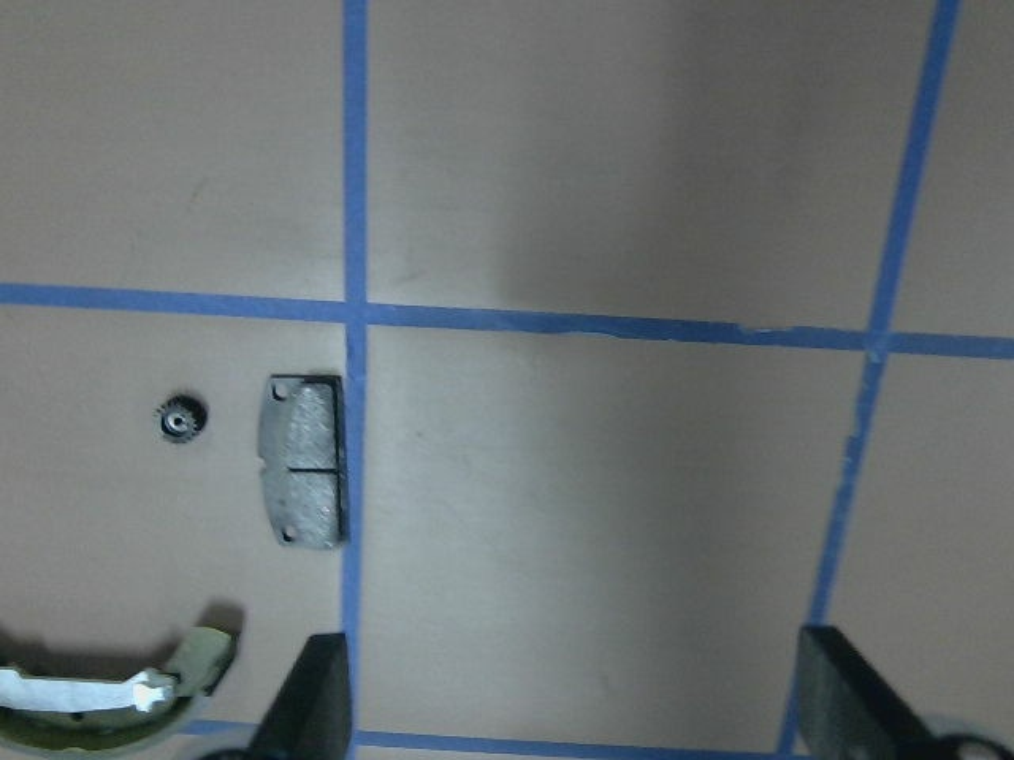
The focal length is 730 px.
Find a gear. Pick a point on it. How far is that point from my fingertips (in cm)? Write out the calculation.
Where the fingertips would meet: pixel (568, 646), depth ≈ 16.0 cm
Gear: pixel (181, 418), depth ≈ 42.0 cm
Ahead = object depth − fingertip depth = 42.0 − 16.0 = 26.0 cm
Right of the fingertips ≈ -20.1 cm
Down from the fingertips ≈ -3.7 cm
Straight-line distance = √(ahead² + right² + down²) = √(26.0² + (-20.1)² + (-3.7)²) = 33.1 cm
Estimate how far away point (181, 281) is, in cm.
41.0
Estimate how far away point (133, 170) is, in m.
0.397
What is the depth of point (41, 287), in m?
0.410
